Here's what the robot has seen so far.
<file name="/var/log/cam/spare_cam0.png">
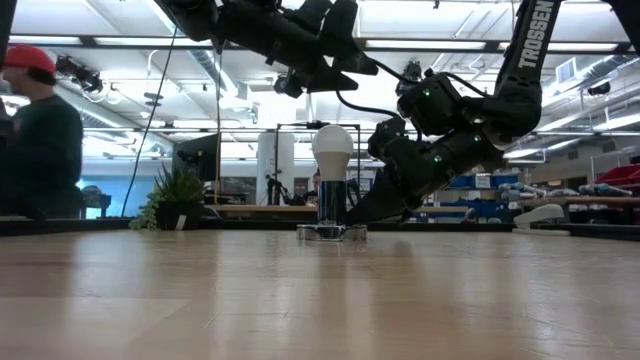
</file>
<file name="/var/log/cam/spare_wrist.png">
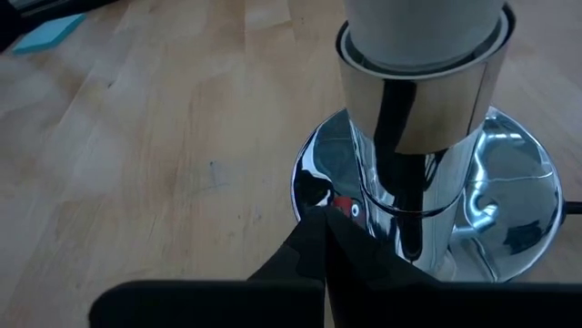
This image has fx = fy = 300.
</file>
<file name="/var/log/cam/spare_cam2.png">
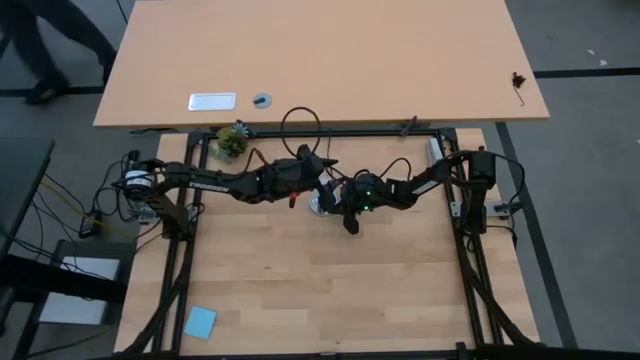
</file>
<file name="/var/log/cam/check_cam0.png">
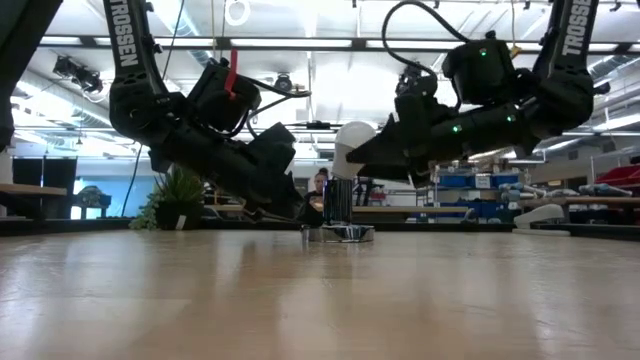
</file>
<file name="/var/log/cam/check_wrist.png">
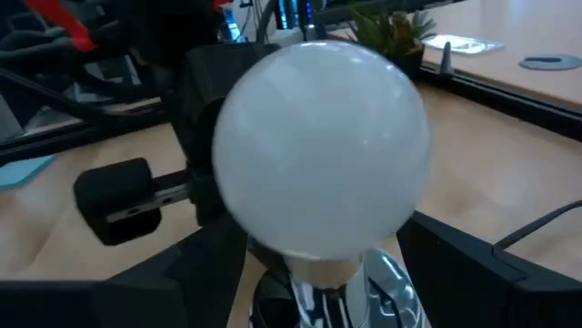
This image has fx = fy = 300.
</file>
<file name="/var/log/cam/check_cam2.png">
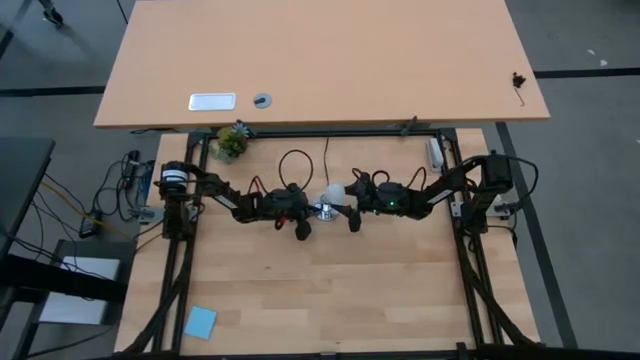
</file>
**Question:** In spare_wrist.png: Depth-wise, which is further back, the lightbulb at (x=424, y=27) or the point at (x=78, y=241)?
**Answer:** point at (x=78, y=241)

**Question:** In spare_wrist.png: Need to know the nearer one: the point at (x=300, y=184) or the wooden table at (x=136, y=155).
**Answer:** point at (x=300, y=184)

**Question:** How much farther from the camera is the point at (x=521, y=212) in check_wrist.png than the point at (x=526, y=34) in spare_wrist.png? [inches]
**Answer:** 1.7

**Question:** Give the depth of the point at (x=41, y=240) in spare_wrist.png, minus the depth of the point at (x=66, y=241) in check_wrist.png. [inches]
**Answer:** -4.2

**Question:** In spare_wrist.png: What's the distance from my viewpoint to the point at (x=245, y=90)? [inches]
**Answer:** 8.5

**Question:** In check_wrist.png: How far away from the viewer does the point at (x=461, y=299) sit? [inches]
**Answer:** 2.8

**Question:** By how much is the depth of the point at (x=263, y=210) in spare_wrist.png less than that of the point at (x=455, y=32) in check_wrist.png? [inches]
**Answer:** 20.9

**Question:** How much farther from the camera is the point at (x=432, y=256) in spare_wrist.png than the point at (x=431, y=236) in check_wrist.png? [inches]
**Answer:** 1.0

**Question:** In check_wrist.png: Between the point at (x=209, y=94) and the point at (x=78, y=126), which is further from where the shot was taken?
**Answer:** point at (x=78, y=126)

